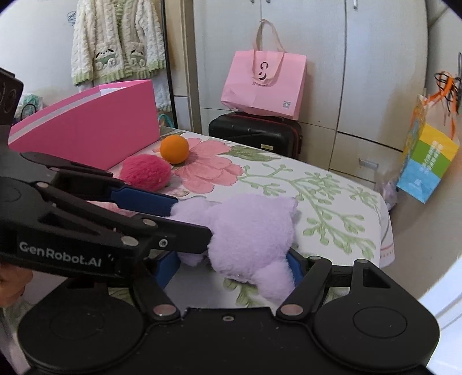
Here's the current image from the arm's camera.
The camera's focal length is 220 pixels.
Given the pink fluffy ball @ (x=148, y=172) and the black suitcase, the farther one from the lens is the black suitcase.
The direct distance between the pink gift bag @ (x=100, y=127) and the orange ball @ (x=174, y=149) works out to 115 millimeters.
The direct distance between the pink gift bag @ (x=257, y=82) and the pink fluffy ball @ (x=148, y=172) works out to 692 millimeters.
